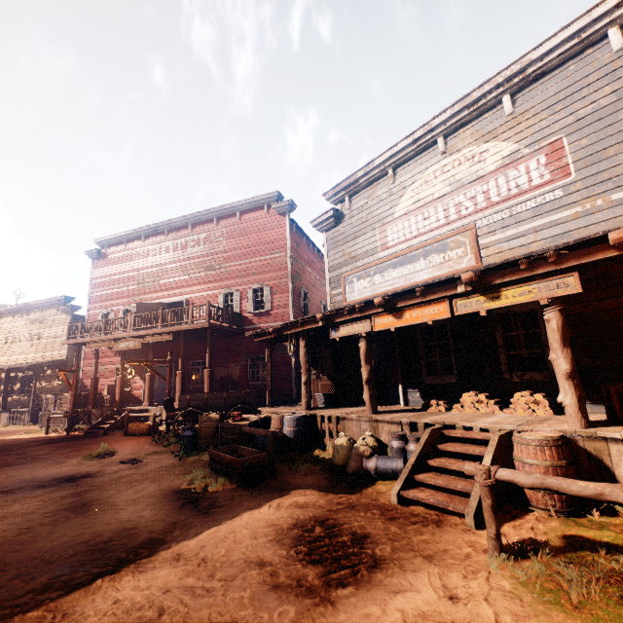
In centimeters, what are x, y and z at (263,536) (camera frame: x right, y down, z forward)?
(-63, 294, 406)

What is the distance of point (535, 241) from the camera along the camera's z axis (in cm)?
688

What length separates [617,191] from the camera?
5.94 m

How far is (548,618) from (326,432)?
6287mm

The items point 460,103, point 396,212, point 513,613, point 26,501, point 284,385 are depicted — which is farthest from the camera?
point 284,385

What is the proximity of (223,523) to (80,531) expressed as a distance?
205 cm

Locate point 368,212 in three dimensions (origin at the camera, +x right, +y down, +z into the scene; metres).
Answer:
(1.96, -3.39, 10.70)

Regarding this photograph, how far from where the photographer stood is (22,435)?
49.4 feet

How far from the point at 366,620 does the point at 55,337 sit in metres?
28.1

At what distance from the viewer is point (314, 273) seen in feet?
71.8

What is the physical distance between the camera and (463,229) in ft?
20.0

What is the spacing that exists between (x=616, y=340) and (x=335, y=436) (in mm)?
6258

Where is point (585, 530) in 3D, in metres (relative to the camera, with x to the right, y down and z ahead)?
(3.32, 2.65, 3.78)

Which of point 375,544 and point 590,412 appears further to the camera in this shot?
point 590,412

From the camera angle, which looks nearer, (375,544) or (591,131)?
(375,544)

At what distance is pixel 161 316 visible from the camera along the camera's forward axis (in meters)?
16.0

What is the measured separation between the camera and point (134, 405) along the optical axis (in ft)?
58.4

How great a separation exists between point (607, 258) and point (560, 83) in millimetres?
4975

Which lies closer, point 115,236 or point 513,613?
point 513,613

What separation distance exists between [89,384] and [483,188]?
24922mm

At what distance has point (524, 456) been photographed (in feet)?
14.6

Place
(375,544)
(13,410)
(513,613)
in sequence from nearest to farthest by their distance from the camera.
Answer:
(513,613) → (375,544) → (13,410)

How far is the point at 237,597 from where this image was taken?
2961 millimetres
